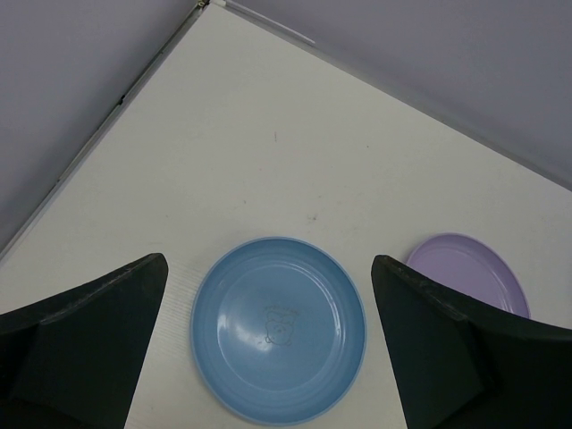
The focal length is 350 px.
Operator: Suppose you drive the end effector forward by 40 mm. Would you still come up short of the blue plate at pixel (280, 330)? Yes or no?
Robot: Yes.
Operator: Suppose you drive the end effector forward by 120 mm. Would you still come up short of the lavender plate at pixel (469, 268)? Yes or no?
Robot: Yes.
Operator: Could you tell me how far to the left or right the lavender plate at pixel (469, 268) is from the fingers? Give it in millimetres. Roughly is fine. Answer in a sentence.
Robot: To be in line with the lavender plate at pixel (469, 268), the fingertips should slide 274 mm to the right.
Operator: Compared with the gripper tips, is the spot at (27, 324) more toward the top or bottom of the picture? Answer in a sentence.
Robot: The spot at (27, 324) is nearer the bottom of the picture than the gripper tips.
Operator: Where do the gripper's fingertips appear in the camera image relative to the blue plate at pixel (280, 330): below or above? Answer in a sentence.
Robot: In the camera image, the gripper's fingertips are above the blue plate at pixel (280, 330).
